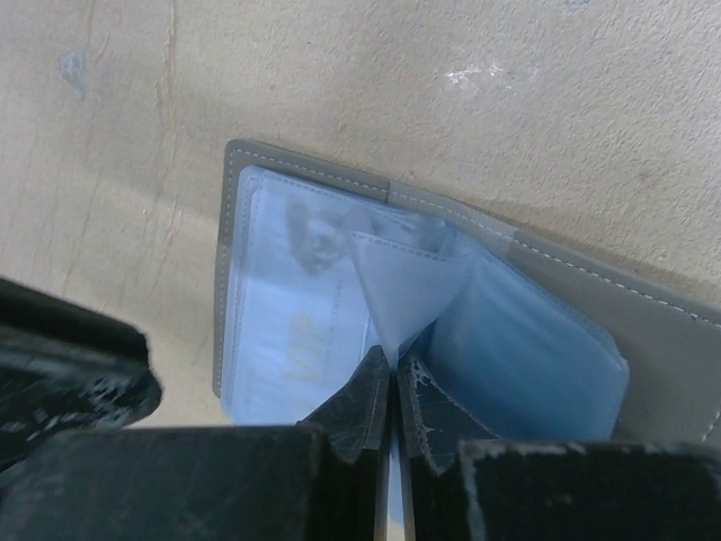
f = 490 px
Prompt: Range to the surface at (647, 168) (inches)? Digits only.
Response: 4.4

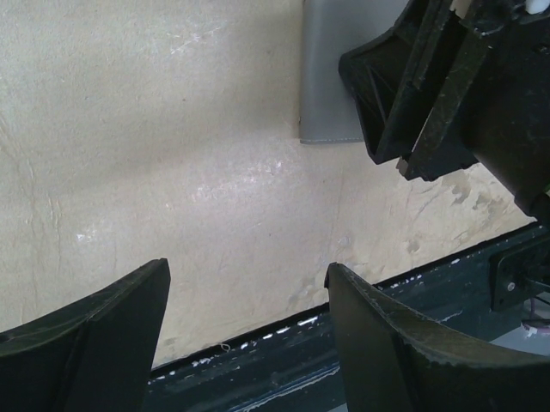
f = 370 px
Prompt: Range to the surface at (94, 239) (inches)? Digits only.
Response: 9.0

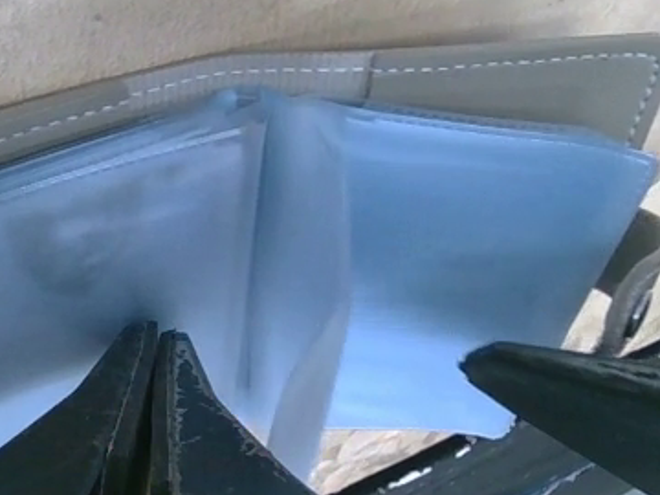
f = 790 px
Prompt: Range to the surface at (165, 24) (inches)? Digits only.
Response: 4.8

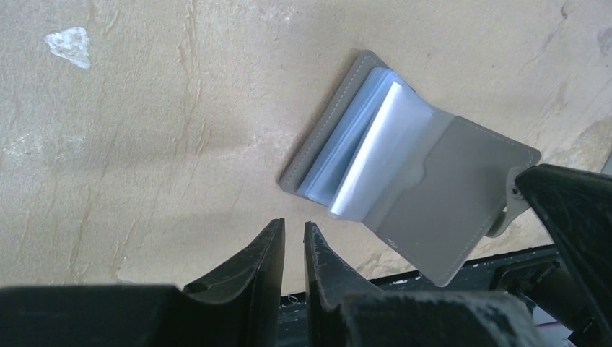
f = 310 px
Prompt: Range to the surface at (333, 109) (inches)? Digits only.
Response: 8.1

